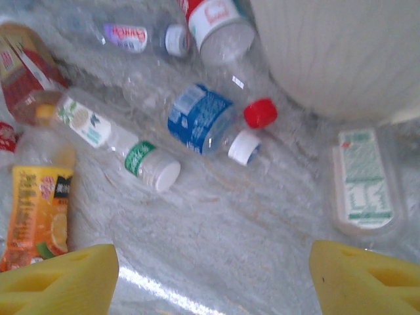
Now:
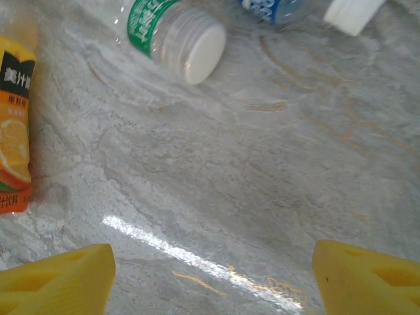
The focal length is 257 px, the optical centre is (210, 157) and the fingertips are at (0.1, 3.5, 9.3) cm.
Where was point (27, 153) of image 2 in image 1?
[66, 233]
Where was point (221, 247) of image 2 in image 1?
[185, 291]
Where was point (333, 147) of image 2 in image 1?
[248, 224]
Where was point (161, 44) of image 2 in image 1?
[143, 172]
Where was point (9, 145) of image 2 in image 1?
[57, 229]
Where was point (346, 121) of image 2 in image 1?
[254, 208]
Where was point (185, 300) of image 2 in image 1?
out of view
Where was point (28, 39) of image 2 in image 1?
[69, 162]
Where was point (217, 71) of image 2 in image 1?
[179, 179]
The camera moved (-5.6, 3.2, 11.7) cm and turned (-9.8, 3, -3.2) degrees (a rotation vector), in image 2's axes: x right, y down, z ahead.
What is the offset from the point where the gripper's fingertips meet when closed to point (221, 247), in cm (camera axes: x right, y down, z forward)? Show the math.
Same point in image 1: (185, 291)
Lens distortion: small
Corrected for the turn = (185, 291) rotated by (9.8, -3, 3.2) degrees = (168, 238)
Parallax in x = 168 - 221 = -53 px
Pixels from centre = 168 - 210 = -42 px
Depth = (focal length · move right - pixels from centre · move ahead) / parallax = (257 · (-5.6) - (-42) · 11.7) / (-53) = (-1439.2 - (-491.4)) / (-53) = -947.8 / (-53) = 17.9 cm
Right of the camera = (x - centre x) · depth / focal length = (221 - 210) · 17.9 / 257 = 0.8 cm
Down from the camera = (y - centre y) · depth / focal length = (247 - 157) · 17.9 / 257 = 6.3 cm
Offset = (right, down, depth) - fingertips = (0.8, 6.3, 17.9) - (0.1, 3.5, 9.3) = (0.7, 2.8, 8.6) cm
Would closing now pinch that exact spot? no
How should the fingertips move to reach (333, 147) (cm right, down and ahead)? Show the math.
Same point in image 1: (248, 224)
Lens distortion: small
Corrected for the turn = (248, 224) rotated by (9.8, -3, 3.2) degrees = (231, 180)
Parallax in x = 231 - 333 = -102 px
Pixels from centre = 231 - 210 = 21 px
Depth = (focal length · move right - pixels from centre · move ahead) / parallax = (257 · (-5.6) - 21 · 11.7) / (-102) = (-1439.2 - 245.7) / (-102) = -1684.9 / (-102) = 16.5 cm
Right of the camera = (x - centre x) · depth / focal length = (333 - 210) · 16.5 / 257 = 7.9 cm
Down from the camera = (y - centre y) · depth / focal length = (147 - 157) · 16.5 / 257 = -0.6 cm
Offset = (right, down, depth) - fingertips = (7.9, -0.6, 16.5) - (0.1, 3.5, 9.3) = (7.8, -4.1, 7.2) cm
Would closing now pinch that exact spot? no
